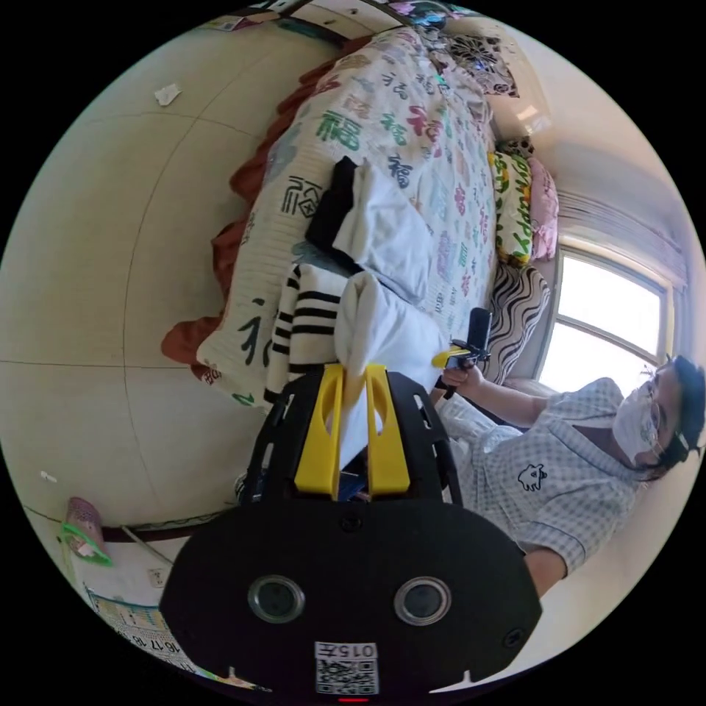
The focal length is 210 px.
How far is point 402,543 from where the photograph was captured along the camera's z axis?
0.131 feet
